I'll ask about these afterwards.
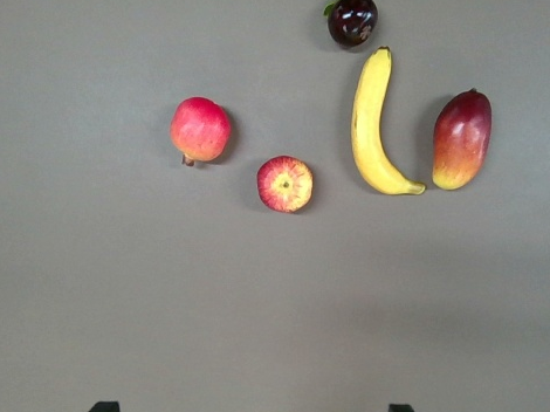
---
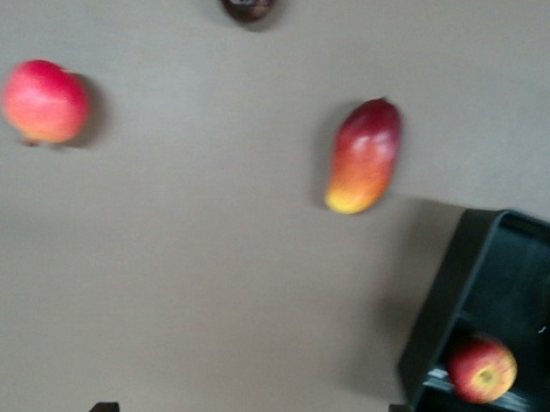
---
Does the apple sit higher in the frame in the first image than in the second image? yes
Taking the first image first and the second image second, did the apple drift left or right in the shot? right
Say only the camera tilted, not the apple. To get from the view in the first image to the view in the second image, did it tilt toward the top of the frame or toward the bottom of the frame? toward the top of the frame
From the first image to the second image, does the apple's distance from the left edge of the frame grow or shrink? grow
